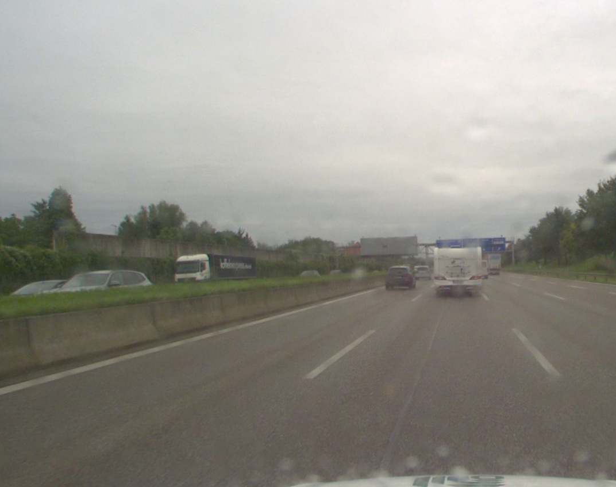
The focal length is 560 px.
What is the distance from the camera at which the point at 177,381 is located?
325 inches

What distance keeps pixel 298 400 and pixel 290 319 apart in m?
10.7

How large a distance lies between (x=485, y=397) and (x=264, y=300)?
46.8 ft

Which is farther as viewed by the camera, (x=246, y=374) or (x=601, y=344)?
(x=601, y=344)

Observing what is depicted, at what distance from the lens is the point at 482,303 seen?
2199cm

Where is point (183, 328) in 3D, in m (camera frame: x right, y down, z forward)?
(-2.70, 1.98, 14.30)

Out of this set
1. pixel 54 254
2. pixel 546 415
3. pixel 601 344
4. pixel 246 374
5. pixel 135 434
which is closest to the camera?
pixel 546 415

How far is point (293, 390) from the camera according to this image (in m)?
7.22

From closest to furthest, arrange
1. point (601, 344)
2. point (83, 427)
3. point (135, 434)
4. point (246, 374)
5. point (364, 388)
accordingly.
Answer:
point (135, 434) < point (83, 427) < point (364, 388) < point (246, 374) < point (601, 344)

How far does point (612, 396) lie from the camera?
18.7 feet

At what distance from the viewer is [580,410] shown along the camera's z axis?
5.22 m

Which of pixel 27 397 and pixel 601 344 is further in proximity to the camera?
pixel 601 344

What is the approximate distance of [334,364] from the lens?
904 centimetres

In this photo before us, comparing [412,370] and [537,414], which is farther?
[412,370]

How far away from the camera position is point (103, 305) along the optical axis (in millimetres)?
12020

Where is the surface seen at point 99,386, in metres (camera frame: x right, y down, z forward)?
(-2.64, 1.91, 8.39)

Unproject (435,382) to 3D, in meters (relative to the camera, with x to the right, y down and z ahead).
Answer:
(1.73, 1.83, 7.21)

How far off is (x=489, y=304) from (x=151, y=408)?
675 inches

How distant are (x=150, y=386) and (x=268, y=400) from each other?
209cm

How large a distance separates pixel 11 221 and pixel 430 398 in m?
77.7

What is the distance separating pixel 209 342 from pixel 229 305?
4637 millimetres

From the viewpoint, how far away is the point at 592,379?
21.9ft

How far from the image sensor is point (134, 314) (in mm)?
12699
